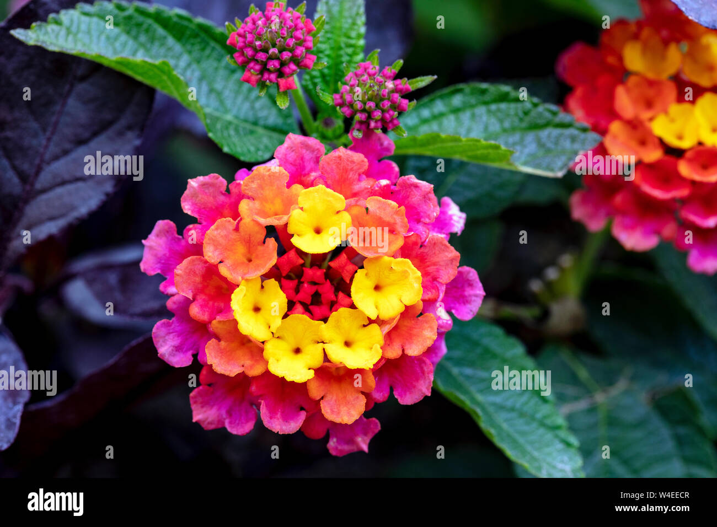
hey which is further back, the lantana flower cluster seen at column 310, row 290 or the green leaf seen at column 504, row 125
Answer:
The green leaf
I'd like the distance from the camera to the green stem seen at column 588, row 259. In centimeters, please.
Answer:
Roughly 17.5 cm
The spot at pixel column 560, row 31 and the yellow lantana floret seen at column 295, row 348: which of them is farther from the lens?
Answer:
The spot at pixel column 560, row 31
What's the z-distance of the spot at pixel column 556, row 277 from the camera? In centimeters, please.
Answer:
Roughly 17.4 cm
